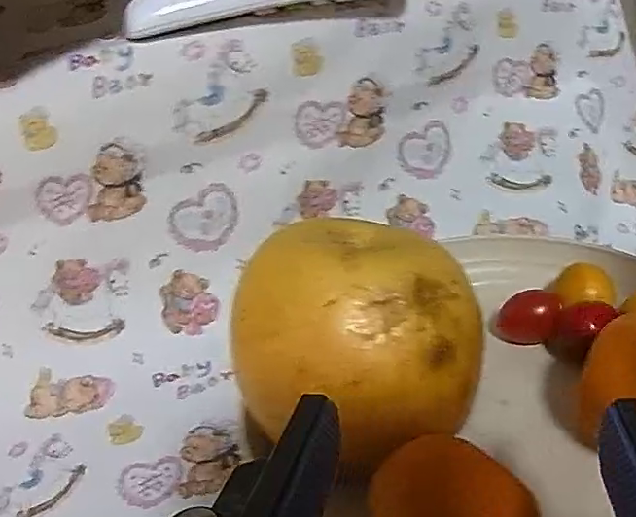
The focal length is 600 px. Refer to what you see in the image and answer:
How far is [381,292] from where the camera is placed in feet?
0.55

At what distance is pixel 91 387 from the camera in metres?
0.27

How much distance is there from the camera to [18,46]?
0.985 ft

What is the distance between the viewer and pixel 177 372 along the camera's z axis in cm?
27.6

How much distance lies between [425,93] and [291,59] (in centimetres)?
8.4

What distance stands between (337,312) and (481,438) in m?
0.08

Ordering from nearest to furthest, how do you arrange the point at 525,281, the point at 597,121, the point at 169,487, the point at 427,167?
the point at 169,487, the point at 525,281, the point at 427,167, the point at 597,121

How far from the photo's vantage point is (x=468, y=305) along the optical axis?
0.590 ft

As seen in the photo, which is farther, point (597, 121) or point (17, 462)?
point (597, 121)

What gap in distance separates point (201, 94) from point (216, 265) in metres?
0.09

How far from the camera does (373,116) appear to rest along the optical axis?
0.31 metres

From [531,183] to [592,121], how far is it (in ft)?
0.24

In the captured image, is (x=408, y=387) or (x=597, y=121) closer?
(x=408, y=387)

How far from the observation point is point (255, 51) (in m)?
0.27

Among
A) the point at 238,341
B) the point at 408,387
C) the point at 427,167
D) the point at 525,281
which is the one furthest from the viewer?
the point at 427,167

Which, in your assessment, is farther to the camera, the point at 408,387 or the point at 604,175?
the point at 604,175

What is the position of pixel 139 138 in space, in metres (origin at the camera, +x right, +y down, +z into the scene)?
(-0.083, -0.053, 0.261)

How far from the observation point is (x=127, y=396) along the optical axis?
0.27 meters

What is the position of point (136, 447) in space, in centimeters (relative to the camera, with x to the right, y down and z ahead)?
(-7.9, 7.8, 23.6)

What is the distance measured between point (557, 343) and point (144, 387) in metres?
0.19

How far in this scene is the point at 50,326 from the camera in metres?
0.28

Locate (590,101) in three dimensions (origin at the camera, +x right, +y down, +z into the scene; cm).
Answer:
(17.9, -10.7, 35.9)

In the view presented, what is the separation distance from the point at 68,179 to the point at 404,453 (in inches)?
7.55
